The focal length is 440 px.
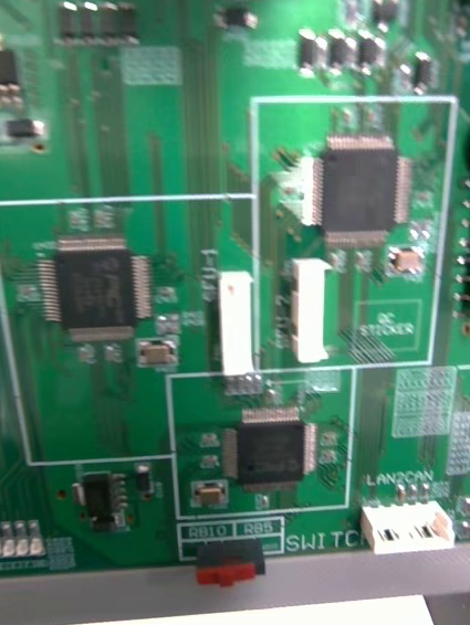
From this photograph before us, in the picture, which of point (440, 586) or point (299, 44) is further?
point (440, 586)

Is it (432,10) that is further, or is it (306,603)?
(306,603)

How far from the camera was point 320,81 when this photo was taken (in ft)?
0.17

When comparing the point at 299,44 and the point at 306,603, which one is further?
the point at 306,603

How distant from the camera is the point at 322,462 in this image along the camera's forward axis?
6.4 centimetres

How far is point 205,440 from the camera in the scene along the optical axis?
0.06m

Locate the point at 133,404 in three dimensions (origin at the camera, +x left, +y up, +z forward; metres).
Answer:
(0.014, -0.013, 0.060)

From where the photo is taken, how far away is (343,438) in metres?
0.06

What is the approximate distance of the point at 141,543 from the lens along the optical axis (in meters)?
0.07

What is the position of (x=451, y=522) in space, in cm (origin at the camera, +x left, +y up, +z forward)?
(-3.5, -3.4, 6.9)

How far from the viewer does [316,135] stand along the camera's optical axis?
5.3 centimetres

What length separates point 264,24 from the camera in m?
0.05

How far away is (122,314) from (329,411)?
1.26 inches

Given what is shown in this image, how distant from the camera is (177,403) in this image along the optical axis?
6.0 cm

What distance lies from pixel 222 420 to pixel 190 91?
4.3 centimetres

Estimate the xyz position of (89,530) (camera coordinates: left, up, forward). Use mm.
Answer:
(22, -33, 65)

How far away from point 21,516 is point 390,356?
0.06 metres

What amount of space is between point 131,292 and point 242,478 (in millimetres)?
32

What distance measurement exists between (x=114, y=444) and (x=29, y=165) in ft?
0.12

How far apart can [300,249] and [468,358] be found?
3.0 cm

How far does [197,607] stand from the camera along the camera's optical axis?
0.230 ft
